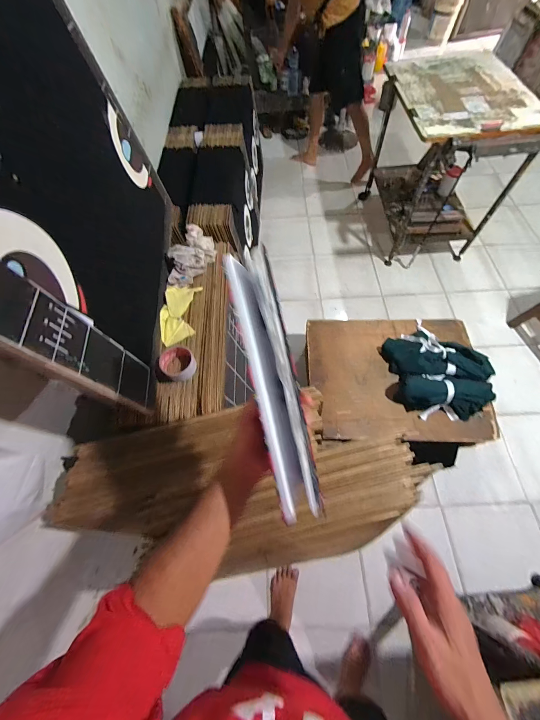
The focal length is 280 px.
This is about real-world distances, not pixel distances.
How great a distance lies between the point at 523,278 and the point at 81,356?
7.955 ft

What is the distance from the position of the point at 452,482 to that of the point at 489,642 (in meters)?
0.670

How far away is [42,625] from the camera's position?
0.642m

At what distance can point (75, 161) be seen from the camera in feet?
1.771

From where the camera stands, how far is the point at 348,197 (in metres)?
2.183

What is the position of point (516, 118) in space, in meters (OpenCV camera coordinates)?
(1.121, -1.099, 1.261)

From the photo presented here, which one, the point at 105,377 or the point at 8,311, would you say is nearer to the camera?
the point at 8,311

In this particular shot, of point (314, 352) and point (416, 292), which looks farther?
point (416, 292)

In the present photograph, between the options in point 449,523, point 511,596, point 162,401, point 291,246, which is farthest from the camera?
point 291,246

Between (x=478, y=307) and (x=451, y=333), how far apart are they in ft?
1.774

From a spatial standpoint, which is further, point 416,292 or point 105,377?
point 416,292

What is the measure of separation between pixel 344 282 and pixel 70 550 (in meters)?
1.873

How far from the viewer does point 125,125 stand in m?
0.758

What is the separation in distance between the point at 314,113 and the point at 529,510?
2.891m

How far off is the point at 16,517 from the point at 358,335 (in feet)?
4.388

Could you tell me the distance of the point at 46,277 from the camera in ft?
1.374

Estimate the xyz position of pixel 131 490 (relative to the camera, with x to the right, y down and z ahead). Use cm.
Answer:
(-31.1, 29.3, 62.3)

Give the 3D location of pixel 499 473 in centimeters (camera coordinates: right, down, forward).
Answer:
(108.0, 53.6, 130.4)

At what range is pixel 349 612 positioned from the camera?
112.9 centimetres

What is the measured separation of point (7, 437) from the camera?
0.595m

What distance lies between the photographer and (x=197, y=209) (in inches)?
52.34

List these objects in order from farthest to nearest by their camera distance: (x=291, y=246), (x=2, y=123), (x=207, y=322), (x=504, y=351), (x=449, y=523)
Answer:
(x=291, y=246)
(x=504, y=351)
(x=449, y=523)
(x=207, y=322)
(x=2, y=123)

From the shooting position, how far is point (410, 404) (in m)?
1.216
